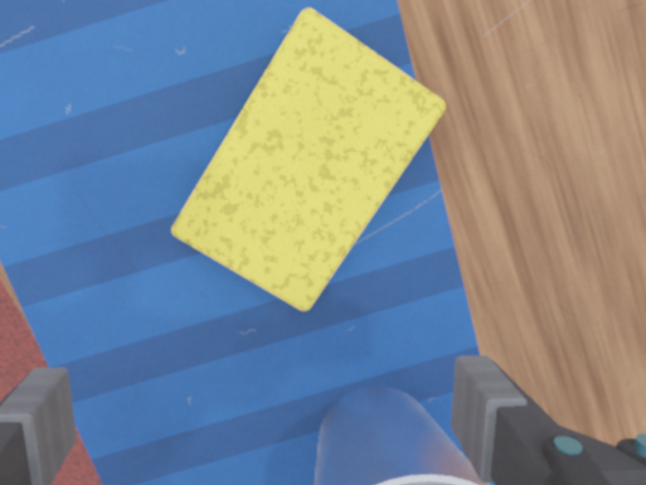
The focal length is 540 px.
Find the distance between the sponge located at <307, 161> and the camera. The sponge located at <307, 161> appears at a camera distance of 9.0 inches.
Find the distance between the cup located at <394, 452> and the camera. The cup located at <394, 452> appears at a camera distance of 8.8 inches.
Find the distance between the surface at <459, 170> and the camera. The surface at <459, 170> appears at a camera distance of 10.7 inches.
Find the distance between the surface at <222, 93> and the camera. The surface at <222, 93> appears at a camera distance of 9.9 inches.
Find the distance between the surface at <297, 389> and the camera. The surface at <297, 389> appears at a camera distance of 11.5 inches.
